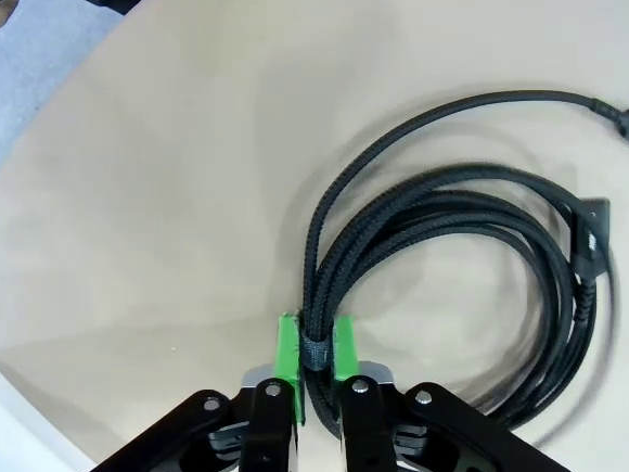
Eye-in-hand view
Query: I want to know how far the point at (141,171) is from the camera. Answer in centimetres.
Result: 13.7cm
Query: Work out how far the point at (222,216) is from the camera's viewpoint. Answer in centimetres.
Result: 14.3cm
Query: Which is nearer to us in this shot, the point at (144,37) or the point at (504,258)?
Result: The point at (144,37)
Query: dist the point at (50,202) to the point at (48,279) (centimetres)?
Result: 3.5cm
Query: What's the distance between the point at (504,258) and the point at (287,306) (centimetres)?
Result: 9.2cm
